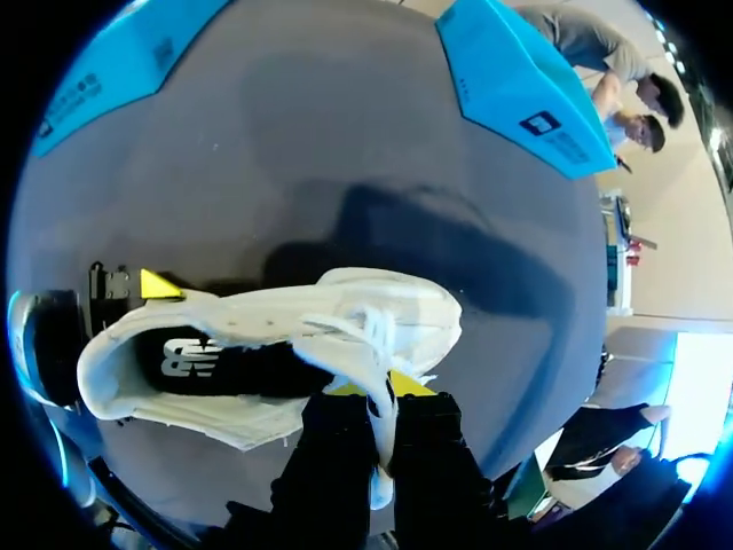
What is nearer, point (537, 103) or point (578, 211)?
point (537, 103)

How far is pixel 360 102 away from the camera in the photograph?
0.212m

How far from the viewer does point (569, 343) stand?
39.8cm

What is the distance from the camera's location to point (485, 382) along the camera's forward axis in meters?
0.286

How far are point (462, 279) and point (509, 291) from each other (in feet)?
0.299

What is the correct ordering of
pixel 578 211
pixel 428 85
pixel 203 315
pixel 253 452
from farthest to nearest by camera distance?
pixel 578 211
pixel 428 85
pixel 253 452
pixel 203 315

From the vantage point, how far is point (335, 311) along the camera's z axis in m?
0.136

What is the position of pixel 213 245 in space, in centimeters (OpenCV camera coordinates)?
(-14.3, -3.0, 16.6)

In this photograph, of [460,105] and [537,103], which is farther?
[460,105]

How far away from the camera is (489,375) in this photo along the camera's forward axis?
11.37 inches

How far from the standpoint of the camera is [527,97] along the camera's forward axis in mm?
197

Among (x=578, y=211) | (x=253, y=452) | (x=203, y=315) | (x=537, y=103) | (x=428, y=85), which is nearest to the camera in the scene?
(x=203, y=315)

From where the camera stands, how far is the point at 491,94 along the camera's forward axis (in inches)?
8.46

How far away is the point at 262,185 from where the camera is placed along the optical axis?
0.181 meters

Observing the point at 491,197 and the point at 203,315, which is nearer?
the point at 203,315

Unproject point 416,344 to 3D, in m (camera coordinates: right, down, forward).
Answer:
(0.024, 0.045, 0.171)

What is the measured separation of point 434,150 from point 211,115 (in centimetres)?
25.3

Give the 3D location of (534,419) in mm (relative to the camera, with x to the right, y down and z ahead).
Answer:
(304, 278, 356)

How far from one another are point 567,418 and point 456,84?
0.819 m

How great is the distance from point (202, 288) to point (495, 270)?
32.3 cm

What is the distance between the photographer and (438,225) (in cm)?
25.0

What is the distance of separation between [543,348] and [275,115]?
510 millimetres

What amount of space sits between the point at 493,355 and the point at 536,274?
0.152 meters
